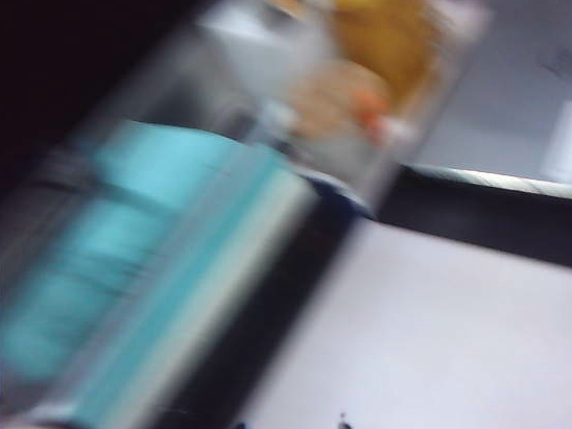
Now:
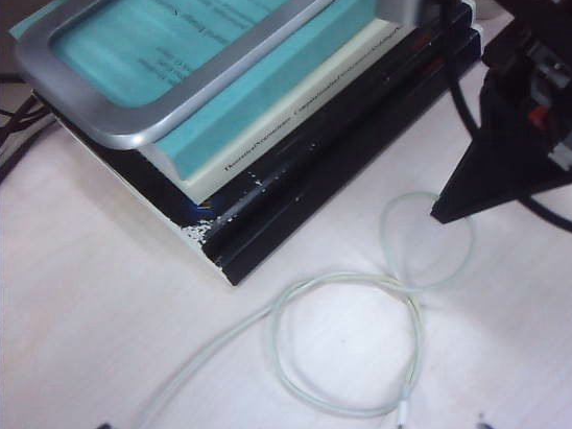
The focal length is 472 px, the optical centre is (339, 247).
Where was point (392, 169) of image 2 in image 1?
[310, 349]
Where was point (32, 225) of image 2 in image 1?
out of view
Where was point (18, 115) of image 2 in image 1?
out of view
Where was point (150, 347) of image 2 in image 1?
out of view
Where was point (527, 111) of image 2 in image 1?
moved
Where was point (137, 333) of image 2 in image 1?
out of view
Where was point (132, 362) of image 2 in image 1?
out of view
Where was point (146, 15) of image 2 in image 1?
[60, 290]
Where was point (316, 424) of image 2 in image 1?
out of view
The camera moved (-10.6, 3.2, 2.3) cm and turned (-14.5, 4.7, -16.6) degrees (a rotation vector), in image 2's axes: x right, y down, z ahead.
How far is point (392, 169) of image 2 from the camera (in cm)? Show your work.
Same point in image 1: (310, 349)
Lens distortion: small
Without the rotation = (310, 349) rotated by (14.5, -4.7, 16.6) degrees = (261, 212)
Parallax in x = 261 - 392 = -131 px
Pixels from centre = 261 - 339 = -78 px
Depth = (focal length × move right - pixels from centre × move ahead) / parallax = (472 × (-10.6) - (-78) × 2.3) / (-131) = (-5003.2 - (-179.4)) / (-131) = -4823.8 / (-131) = 36.8 cm
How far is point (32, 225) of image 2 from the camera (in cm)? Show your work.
Same point in image 1: out of view, so can't triangulate
Depth by eye ≈ 37.1 cm
